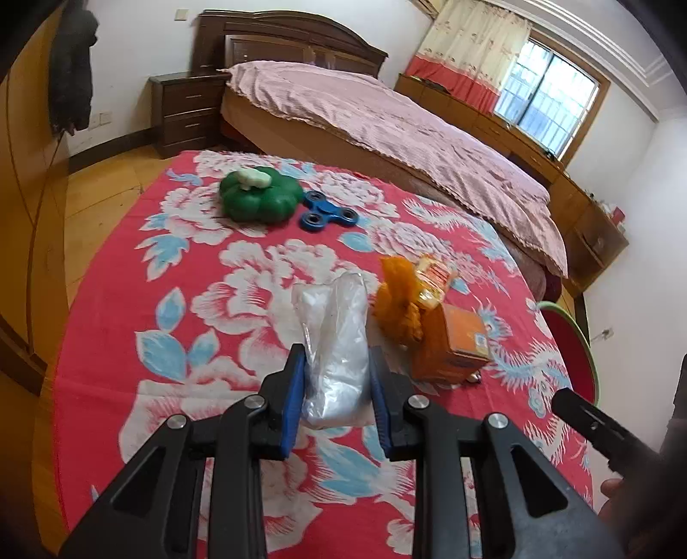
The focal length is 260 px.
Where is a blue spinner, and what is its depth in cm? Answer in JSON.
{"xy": [329, 215], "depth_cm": 28.8}
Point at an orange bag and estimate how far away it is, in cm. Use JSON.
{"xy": [397, 301], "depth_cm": 19.4}
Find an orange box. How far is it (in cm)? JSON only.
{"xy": [453, 348], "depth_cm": 15.8}
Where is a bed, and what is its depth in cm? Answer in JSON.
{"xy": [387, 125], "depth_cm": 92.7}
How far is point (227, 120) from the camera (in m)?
1.24
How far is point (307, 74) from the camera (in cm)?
131.3
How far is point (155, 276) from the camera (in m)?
0.18
